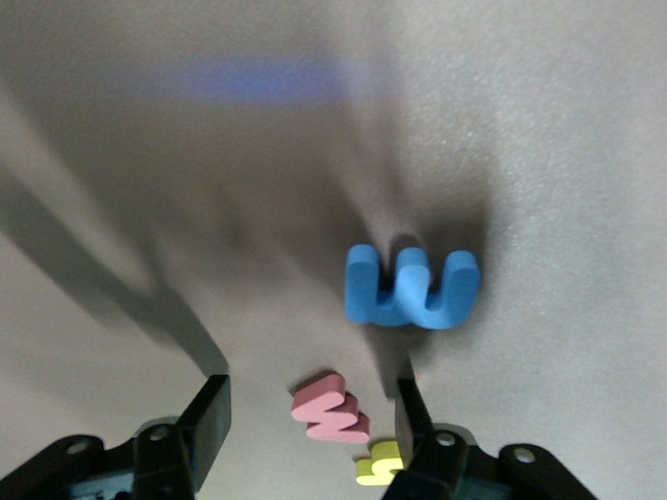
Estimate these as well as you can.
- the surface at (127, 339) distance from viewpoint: 14.7 cm.
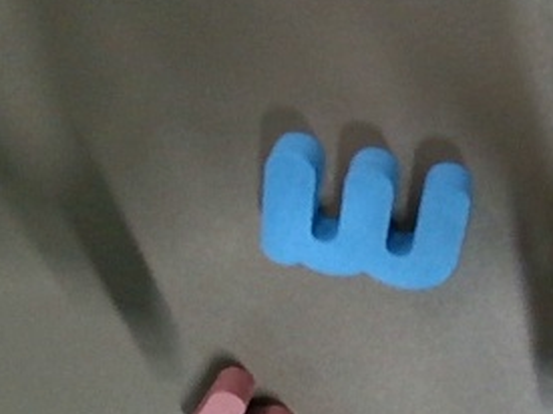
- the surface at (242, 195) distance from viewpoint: 15.1 cm.
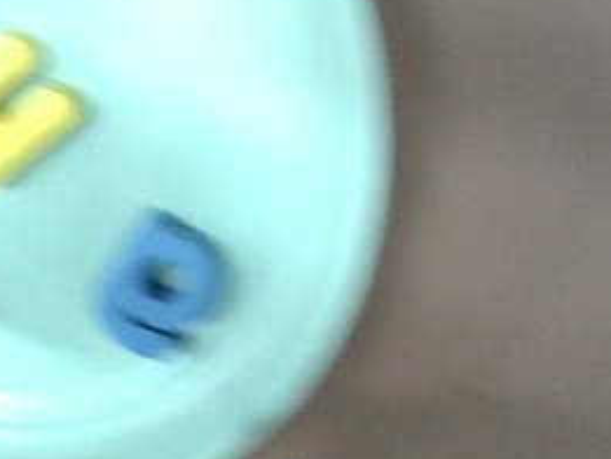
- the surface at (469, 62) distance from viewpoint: 18.7 cm.
